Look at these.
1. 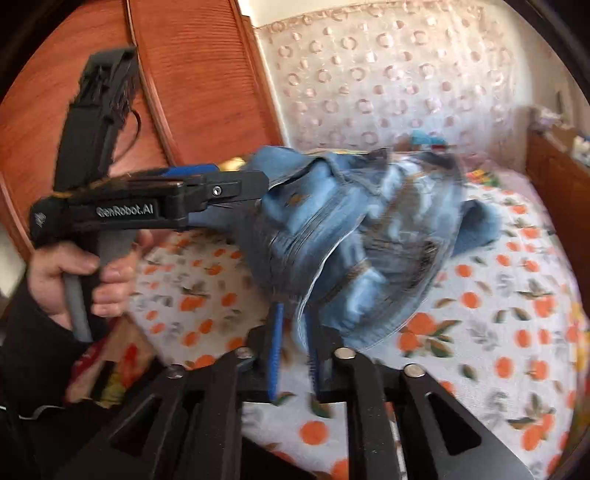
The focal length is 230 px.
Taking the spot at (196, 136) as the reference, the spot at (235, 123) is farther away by 17.5 centimetres.
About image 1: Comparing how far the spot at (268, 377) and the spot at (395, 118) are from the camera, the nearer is the spot at (268, 377).
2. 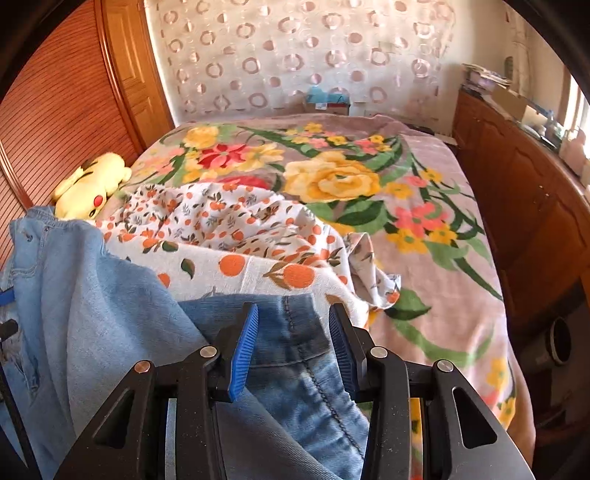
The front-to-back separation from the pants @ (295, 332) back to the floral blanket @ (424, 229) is 39.0 centimetres.
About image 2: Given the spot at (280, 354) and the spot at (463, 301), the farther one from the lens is the spot at (463, 301).
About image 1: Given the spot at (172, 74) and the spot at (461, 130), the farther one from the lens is the spot at (461, 130).
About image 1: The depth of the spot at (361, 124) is 179.4 centimetres.
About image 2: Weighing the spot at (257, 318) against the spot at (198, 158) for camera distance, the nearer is the spot at (257, 318).
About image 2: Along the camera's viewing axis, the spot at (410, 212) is 54.8 centimetres out.
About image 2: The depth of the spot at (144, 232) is 51.1 centimetres.
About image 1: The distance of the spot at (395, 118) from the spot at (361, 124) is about 32.9 centimetres.
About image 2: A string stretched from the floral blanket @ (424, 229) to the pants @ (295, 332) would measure 52.1 centimetres.
